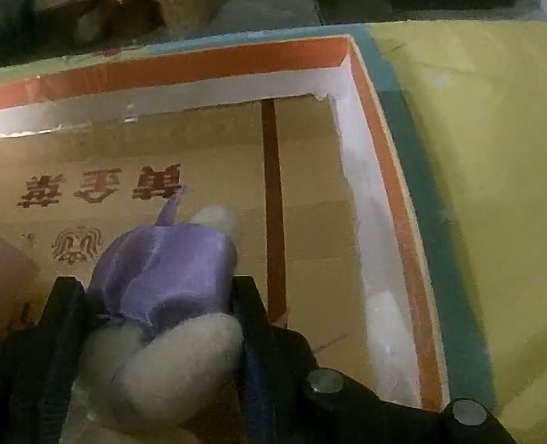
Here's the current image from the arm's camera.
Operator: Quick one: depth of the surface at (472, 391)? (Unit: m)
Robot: 0.14 m
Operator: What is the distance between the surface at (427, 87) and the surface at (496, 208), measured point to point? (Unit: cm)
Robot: 8 cm
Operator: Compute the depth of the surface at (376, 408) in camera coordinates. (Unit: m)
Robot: 0.08 m
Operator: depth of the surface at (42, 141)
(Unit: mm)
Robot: 218 mm
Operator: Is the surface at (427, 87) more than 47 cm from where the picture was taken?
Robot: nope
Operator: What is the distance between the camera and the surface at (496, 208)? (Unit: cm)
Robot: 18 cm
